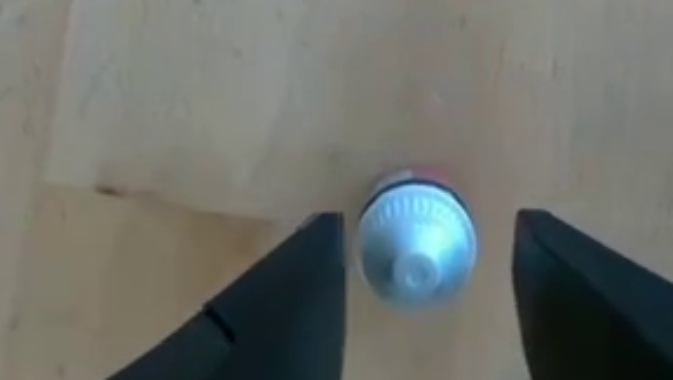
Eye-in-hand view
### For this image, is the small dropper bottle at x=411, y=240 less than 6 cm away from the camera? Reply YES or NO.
NO

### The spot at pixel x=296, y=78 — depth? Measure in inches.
Close to 5.4 in.

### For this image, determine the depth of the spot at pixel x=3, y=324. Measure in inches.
Around 5.8 in.

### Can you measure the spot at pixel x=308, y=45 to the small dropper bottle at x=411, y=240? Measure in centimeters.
The distance is about 4.8 cm.

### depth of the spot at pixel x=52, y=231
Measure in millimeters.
Looks like 144 mm.

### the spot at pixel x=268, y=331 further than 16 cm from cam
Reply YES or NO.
NO

